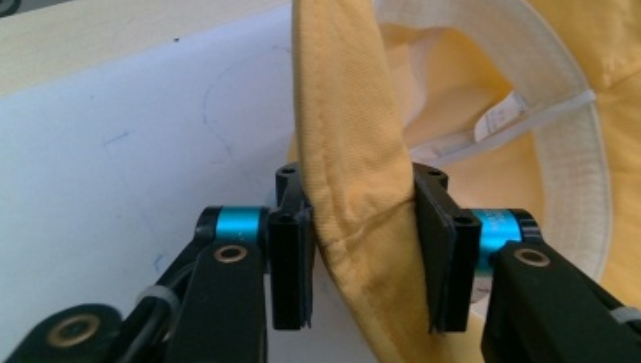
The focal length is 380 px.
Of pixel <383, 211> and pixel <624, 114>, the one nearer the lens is pixel <383, 211>.
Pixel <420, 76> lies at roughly 195 mm from the camera.
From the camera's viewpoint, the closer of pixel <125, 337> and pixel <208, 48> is pixel <125, 337>.
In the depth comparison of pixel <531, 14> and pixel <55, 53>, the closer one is pixel <531, 14>.
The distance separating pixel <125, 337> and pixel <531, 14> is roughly 202 mm.
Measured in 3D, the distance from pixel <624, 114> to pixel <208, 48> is 226 mm.
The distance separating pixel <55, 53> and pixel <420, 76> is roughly 214 mm.
